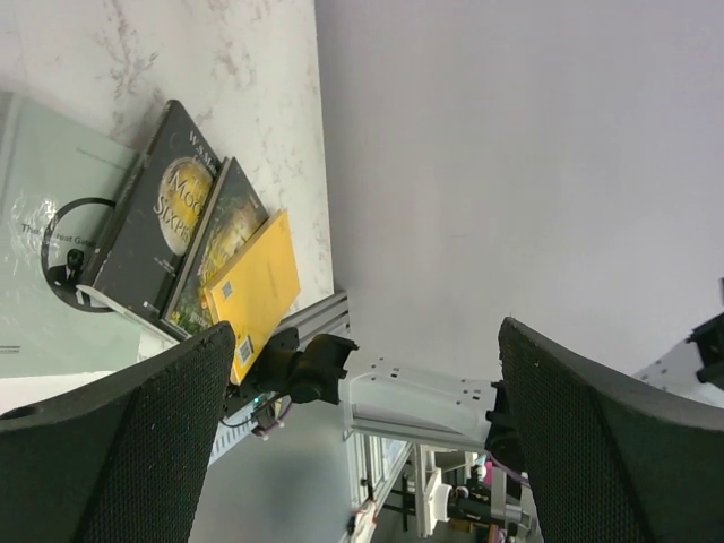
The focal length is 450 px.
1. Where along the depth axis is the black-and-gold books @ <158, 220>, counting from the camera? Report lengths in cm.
43.5 centimetres
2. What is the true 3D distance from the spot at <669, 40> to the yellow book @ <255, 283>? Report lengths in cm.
68.4 centimetres
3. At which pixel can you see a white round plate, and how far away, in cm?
Not in view
